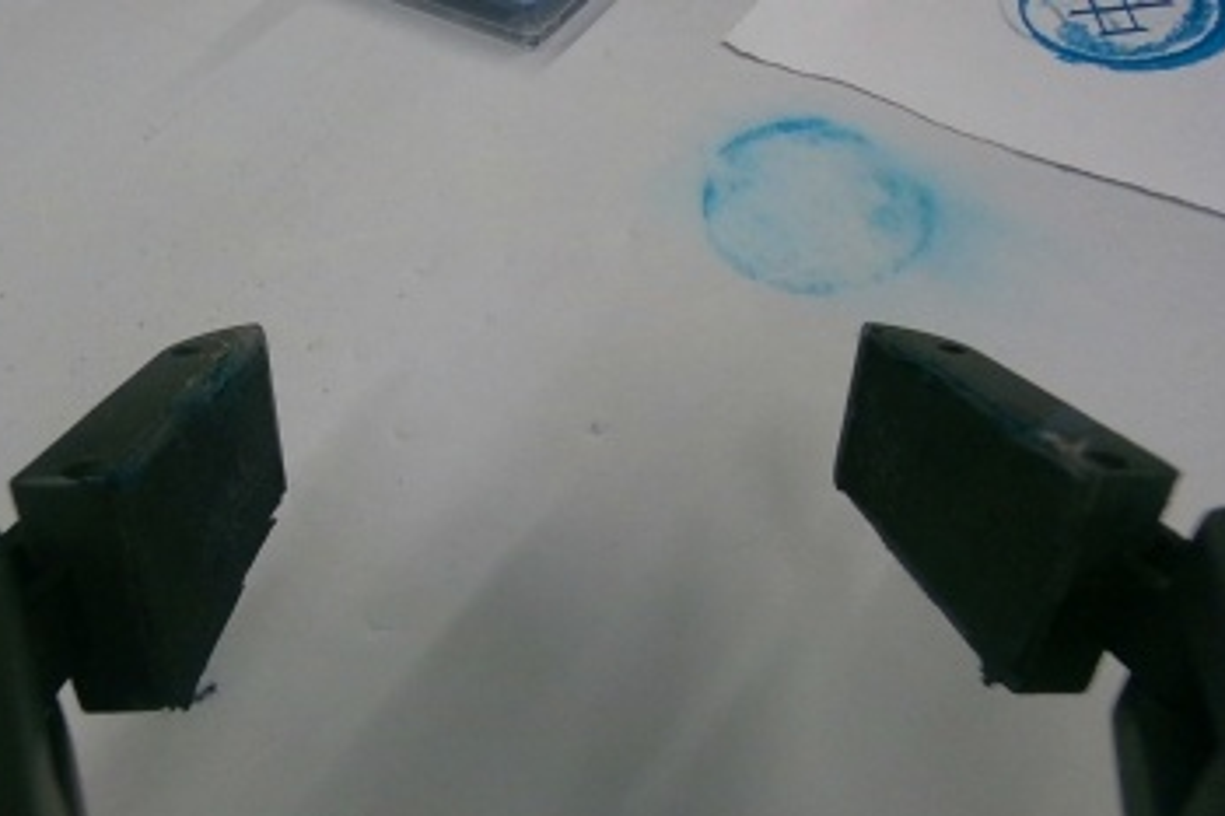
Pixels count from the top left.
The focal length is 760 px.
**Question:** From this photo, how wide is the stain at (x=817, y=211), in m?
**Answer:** 0.05 m

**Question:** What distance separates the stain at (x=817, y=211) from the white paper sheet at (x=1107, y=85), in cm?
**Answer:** 7 cm

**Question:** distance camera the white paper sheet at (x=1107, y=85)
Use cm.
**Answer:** 16 cm

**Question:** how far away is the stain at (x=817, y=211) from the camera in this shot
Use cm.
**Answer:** 15 cm

